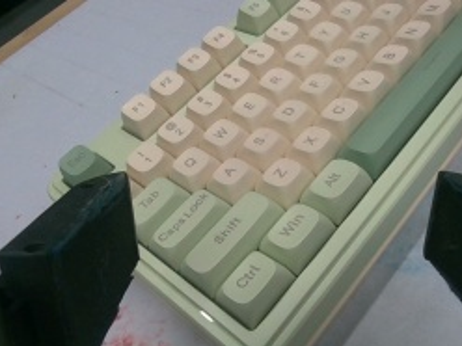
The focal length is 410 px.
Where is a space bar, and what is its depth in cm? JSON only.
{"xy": [377, 142], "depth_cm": 15.0}
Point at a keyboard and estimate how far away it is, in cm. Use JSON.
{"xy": [284, 142], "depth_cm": 16.4}
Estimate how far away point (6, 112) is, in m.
0.309
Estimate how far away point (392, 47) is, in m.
0.178
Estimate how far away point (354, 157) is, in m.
0.151
